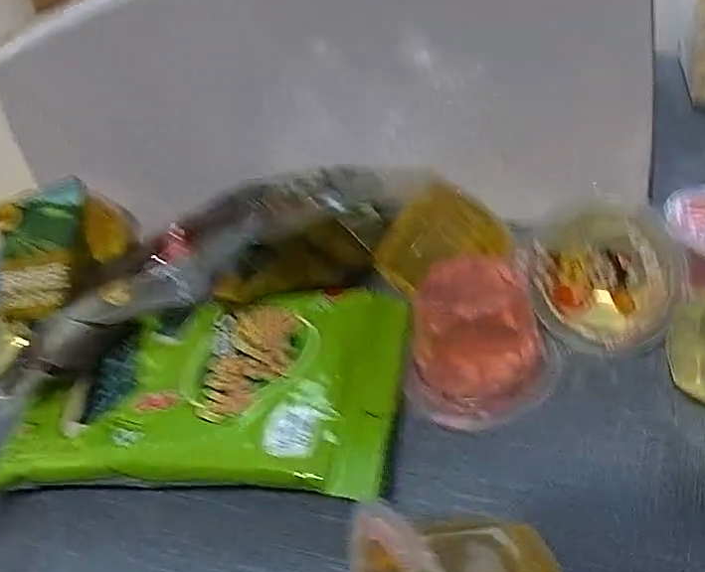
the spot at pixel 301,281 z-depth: 20cm
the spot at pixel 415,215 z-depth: 18cm
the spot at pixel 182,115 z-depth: 24cm
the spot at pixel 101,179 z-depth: 27cm
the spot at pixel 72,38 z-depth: 22cm
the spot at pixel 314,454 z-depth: 14cm
